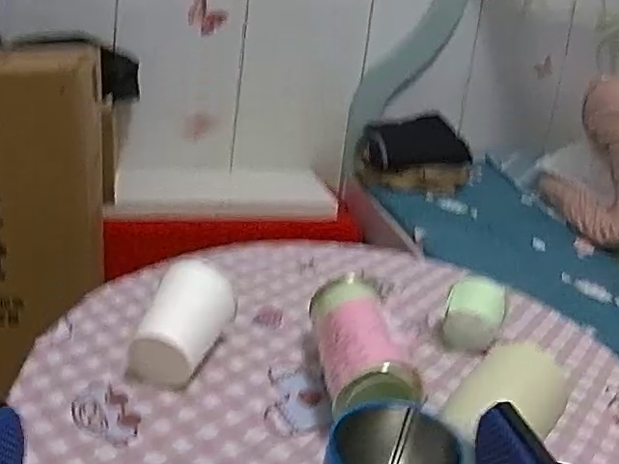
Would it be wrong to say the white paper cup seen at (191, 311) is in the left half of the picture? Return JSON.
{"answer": "no"}
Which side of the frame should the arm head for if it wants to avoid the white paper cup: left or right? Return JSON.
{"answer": "right"}
